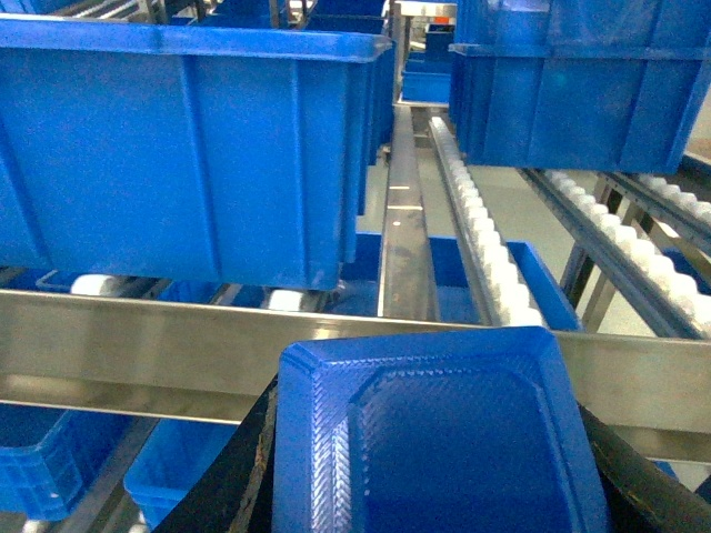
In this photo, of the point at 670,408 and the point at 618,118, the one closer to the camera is the point at 670,408.
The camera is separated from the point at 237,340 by 27.3 cm.
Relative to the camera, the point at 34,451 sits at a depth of 64.3 cm.
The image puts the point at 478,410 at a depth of 6.5 cm.
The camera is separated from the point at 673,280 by 37.5 cm.
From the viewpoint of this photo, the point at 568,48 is 60.2 cm away.
